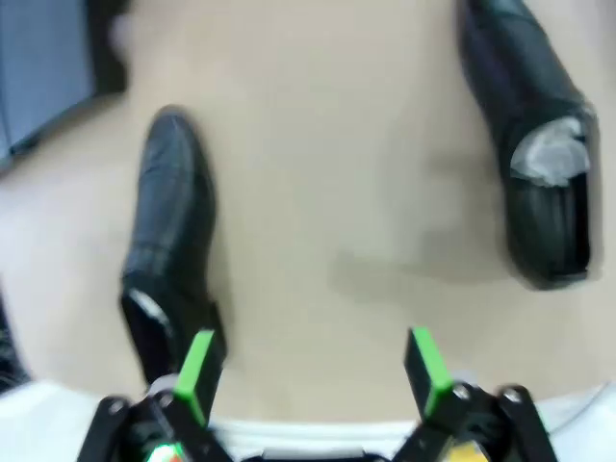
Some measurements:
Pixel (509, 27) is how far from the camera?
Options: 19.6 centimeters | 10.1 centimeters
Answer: 19.6 centimeters
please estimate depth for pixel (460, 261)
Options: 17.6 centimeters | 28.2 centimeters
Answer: 28.2 centimeters
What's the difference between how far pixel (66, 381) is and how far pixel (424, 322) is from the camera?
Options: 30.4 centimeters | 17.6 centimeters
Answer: 17.6 centimeters
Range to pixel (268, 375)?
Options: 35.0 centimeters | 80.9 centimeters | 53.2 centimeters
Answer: 35.0 centimeters
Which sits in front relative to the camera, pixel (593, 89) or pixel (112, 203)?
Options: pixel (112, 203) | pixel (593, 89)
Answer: pixel (593, 89)
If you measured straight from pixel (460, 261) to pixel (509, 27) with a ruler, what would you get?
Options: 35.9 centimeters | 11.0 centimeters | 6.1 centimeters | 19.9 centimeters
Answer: 19.9 centimeters
